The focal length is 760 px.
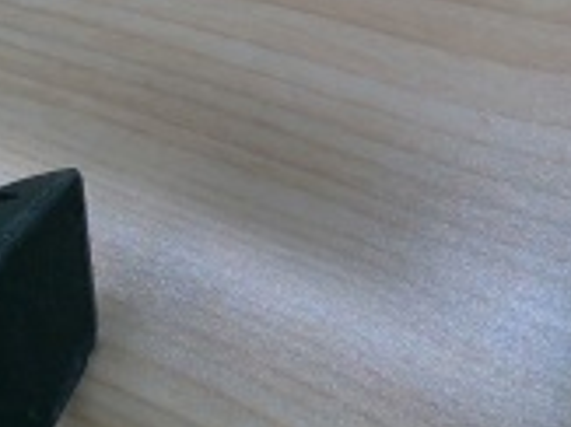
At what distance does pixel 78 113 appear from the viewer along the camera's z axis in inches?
4.72

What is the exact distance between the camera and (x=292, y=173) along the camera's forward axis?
114 mm

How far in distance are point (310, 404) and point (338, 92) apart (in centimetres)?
4.9

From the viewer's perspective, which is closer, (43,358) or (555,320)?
(43,358)

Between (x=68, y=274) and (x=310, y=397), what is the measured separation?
35mm

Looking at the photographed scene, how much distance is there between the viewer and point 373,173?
11.3cm

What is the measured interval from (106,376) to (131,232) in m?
0.021

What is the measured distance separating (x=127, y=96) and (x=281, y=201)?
3.1 centimetres

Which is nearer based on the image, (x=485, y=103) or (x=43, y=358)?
(x=43, y=358)

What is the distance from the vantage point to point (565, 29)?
12.4 centimetres

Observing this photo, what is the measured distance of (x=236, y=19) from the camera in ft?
0.416

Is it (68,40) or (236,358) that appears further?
(68,40)

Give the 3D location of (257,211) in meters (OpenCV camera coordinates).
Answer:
(-0.004, 0.000, 0.112)

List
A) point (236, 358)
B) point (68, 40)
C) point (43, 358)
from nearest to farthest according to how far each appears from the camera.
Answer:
point (43, 358) → point (236, 358) → point (68, 40)

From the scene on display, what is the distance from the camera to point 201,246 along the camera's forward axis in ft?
0.359

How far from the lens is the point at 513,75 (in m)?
0.120

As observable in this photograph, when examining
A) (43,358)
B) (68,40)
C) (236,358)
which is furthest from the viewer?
(68,40)

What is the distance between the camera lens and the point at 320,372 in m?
0.101

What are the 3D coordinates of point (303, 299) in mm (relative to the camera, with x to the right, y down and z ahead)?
(3, 12, 105)

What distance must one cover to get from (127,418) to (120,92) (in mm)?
51

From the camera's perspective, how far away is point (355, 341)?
0.336ft

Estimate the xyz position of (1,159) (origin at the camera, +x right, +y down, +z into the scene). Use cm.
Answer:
(-4.3, -0.8, 11.7)

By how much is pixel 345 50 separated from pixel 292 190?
0.088 ft
